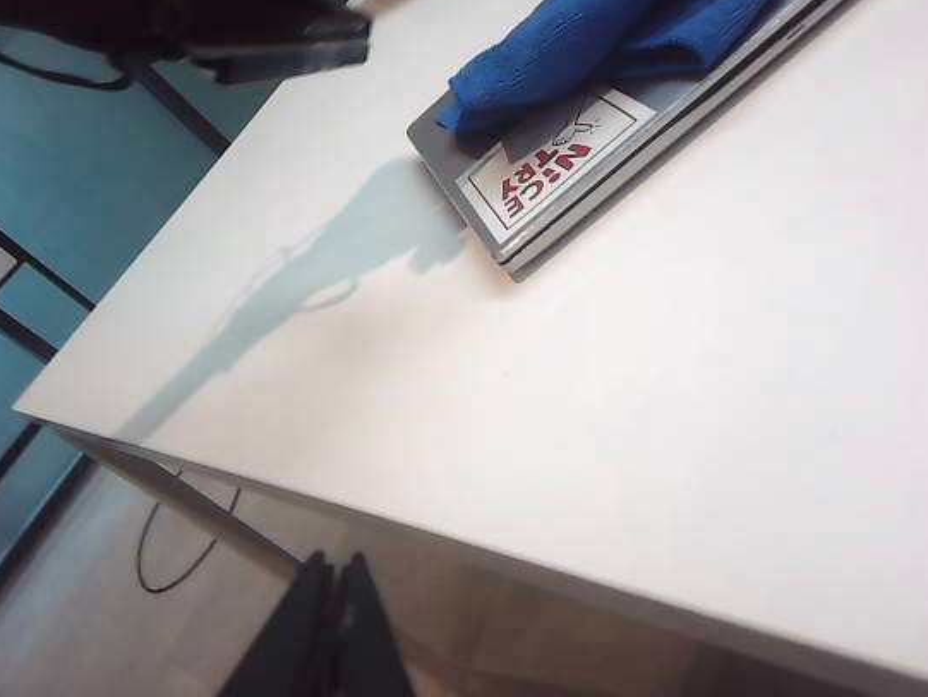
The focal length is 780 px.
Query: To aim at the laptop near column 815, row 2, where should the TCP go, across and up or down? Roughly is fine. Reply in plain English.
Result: 17 cm right and 1 cm up to line up with the laptop near column 815, row 2.
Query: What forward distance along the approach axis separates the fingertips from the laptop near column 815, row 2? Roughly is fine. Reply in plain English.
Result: Around 29 cm forward.
